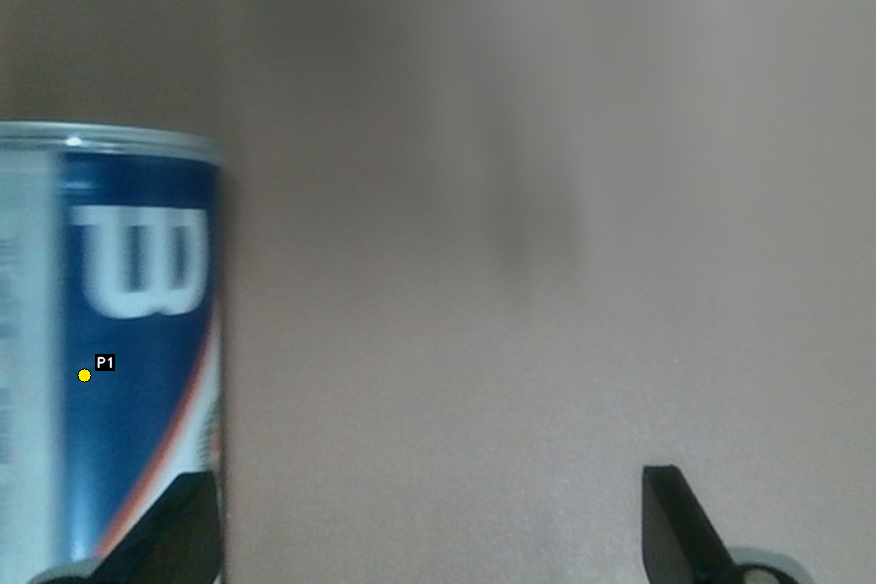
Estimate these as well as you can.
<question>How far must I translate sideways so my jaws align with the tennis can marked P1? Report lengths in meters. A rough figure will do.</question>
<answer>left by 0.10</answer>
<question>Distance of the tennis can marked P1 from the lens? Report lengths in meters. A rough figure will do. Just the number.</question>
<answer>0.20</answer>
